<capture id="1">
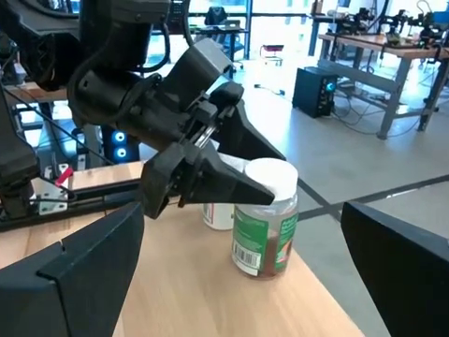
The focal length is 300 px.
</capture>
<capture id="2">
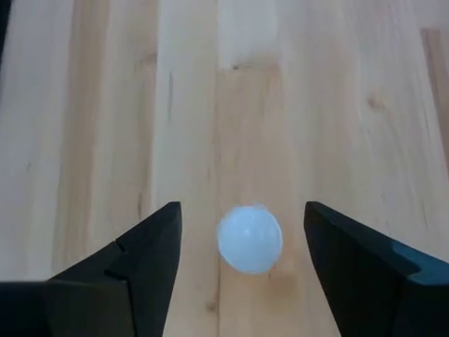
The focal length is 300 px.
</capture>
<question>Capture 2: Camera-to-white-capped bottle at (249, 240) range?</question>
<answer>0.121 metres.</answer>
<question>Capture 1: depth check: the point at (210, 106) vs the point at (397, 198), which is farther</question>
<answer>The point at (397, 198) lies farther out.</answer>
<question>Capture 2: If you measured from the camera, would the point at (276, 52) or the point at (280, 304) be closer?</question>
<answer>I'd say the point at (280, 304).</answer>
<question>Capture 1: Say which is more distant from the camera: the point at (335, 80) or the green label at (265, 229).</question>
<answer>The point at (335, 80) is deeper.</answer>
